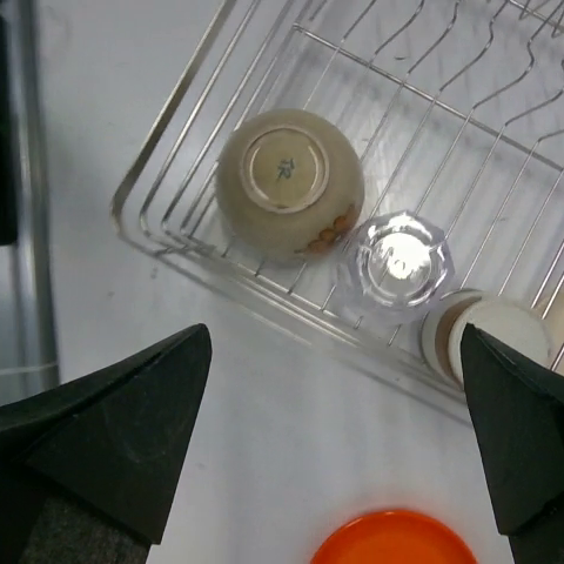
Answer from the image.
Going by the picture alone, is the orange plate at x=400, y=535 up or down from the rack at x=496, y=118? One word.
Down.
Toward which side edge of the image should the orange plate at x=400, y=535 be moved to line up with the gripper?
Left.
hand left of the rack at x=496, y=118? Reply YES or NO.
YES.
